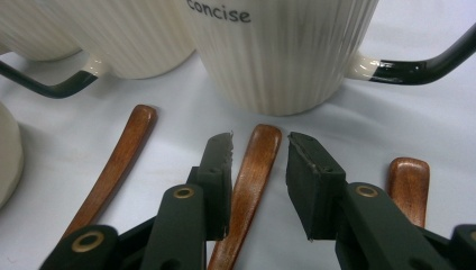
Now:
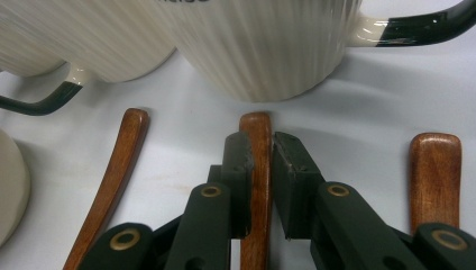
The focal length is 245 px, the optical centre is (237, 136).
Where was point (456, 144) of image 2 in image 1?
[425, 169]
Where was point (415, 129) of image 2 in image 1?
[394, 154]
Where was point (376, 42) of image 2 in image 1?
[369, 77]
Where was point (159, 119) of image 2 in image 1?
[166, 118]
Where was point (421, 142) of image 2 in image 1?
[399, 164]
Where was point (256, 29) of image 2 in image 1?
[281, 51]
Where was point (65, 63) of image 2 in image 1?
[79, 53]
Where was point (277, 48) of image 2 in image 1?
[293, 69]
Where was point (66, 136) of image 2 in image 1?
[69, 123]
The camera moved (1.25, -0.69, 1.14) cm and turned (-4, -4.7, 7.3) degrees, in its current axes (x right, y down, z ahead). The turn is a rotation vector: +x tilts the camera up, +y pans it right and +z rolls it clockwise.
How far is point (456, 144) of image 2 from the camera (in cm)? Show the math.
In image 1: (425, 169)
Lens distortion: small
Without the rotation = (425, 169) rotated by (4, 4.7, -7.3) degrees = (460, 126)
Disparity in y = 126 - 144 = -18 px
Pixels from centre = 126 - 136 = -10 px
Depth = (focal length * move down - pixels from centre * move ahead) / disparity = (245 * (-0.69) - (-10) * 1.14) / (-18) = (-169.05 - (-11.4)) / (-18) = -157.65 / (-18) = 8.8 cm
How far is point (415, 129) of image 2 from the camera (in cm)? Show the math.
In image 1: (394, 154)
Lens distortion: small
Without the rotation = (394, 154) rotated by (4, 4.7, -7.3) degrees = (424, 115)
Disparity in y = 115 - 129 = -14 px
Pixels from centre = 115 - 136 = -21 px
Depth = (focal length * move down - pixels from centre * move ahead) / disparity = (245 * (-0.69) - (-21) * 1.14) / (-14) = (-169.05 - (-23.94)) / (-14) = -145.11 / (-14) = 10.4 cm
